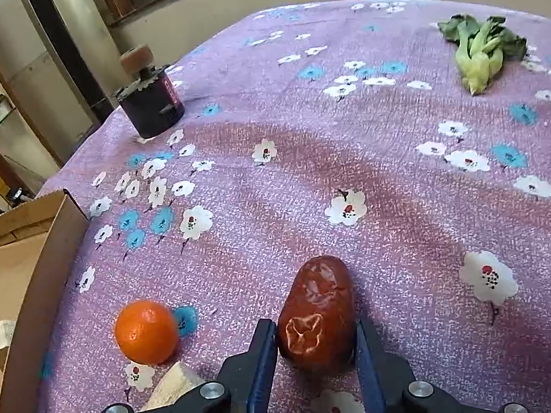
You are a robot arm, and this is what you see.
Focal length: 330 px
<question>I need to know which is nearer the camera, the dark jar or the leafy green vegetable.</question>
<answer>the leafy green vegetable</answer>
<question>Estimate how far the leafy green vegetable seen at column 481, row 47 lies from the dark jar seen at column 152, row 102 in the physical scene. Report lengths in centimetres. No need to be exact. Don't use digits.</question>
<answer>thirty-one centimetres</answer>
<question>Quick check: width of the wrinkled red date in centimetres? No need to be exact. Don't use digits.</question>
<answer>three centimetres</answer>
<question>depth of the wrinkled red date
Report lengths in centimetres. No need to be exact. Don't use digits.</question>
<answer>eleven centimetres</answer>
